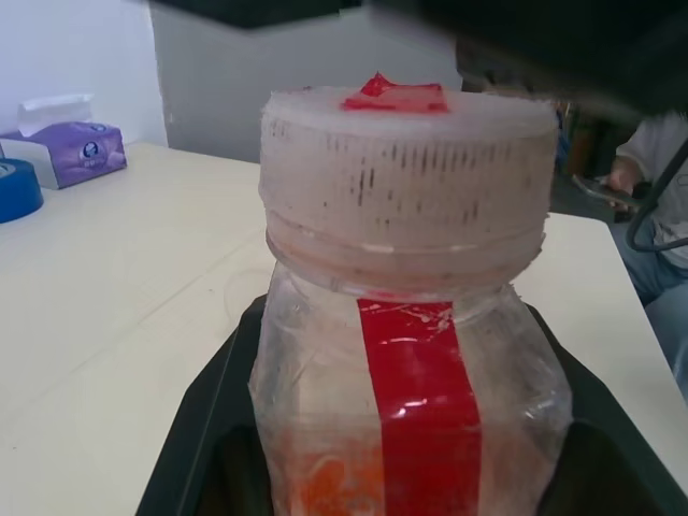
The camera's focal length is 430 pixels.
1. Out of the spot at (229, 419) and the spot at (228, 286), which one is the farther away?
Of the pair the spot at (229, 419) and the spot at (228, 286), the one farther out is the spot at (228, 286).
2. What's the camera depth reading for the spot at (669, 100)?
In this image, the depth of the spot at (669, 100) is roughly 67 mm.
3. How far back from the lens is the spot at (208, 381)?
The distance between the camera and the spot at (208, 381) comes out to 68 mm.
